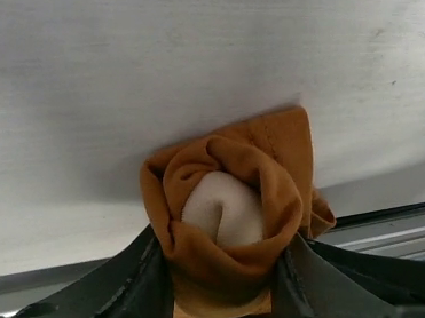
Prompt: How far away does the rolled wad seen at (x=232, y=189) sit from the point where this was shot?
Response: 0.121 m

Prompt: Need depth of the point at (x=201, y=302) from the camera.
Response: 0.126 m

Prompt: Is it more than 0.055 m from the camera to the point at (x=156, y=155)? Reply YES or NO.
Response: YES

Prompt: From where this photo was taken, how far away is the point at (x=140, y=119)?
Response: 0.116 m

